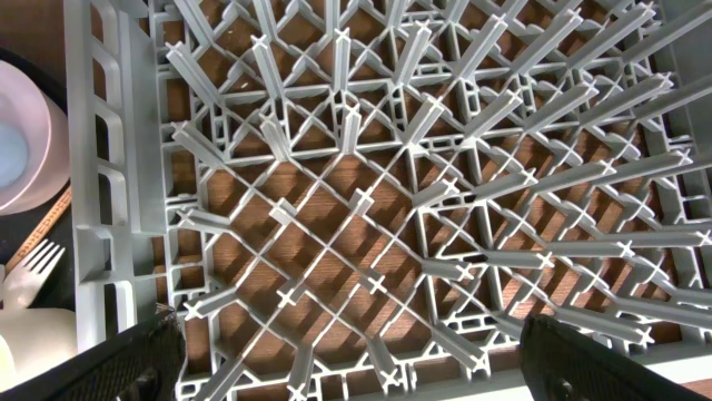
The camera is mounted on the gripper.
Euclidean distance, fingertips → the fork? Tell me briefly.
Distance from the fingertips to the fork: 31.2 centimeters.

